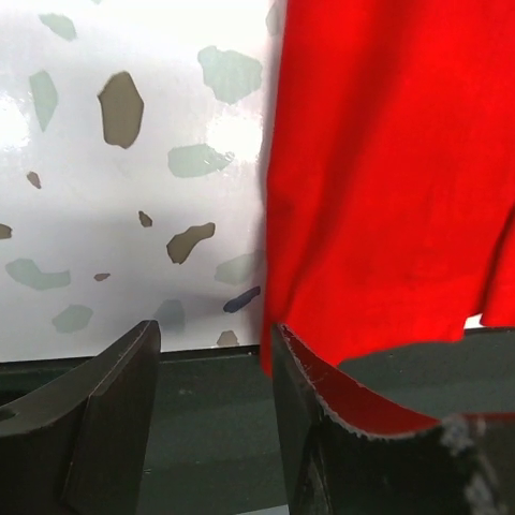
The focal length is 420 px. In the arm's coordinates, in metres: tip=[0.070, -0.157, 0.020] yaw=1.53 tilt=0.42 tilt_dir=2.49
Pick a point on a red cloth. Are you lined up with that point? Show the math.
Red cloth: at (416, 217)
Where the gripper would land: (205, 307)
Gap right in the image ≈ 0.083 m
Gap up in the image ≈ 0.031 m
Image right, in the arm's axes = (cos(yaw), sin(yaw)) = (cos(1.53), sin(1.53)) = (0.041, 0.999)
Image up, in the arm's axes = (-sin(yaw), cos(yaw)) = (-0.999, 0.041)
Move = gap right × image right + gap up × image up = 0.083 × (0.041, 0.999) + 0.031 × (-0.999, 0.041) = (-0.028, 0.084) m
New position = tip + move = (0.070, -0.157) + (-0.028, 0.084) = (0.042, -0.073) m
Length of the move = √((-0.028)² + 0.084²) = 0.089 m
Lined up (within 0.02 m)? 0.089 ≥ 0.02, so no
